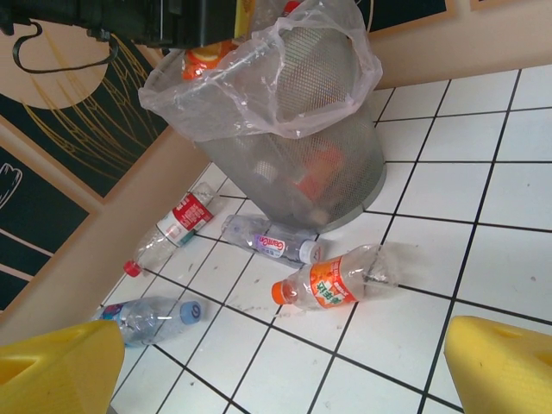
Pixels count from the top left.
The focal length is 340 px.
[request] Pixel <133, 310> — depth? [millimeters]
[reply] 506
[request] What is the distance between pixel <210, 109> and pixel <121, 353>, measured point to point? [millimeters]
[reply] 269
[request] Quick one: depth of pixel <121, 353>? [millimeters]
[reply] 93
[request] How much distance separates the camera from pixel <62, 160>? [millimeters]
[reply] 677
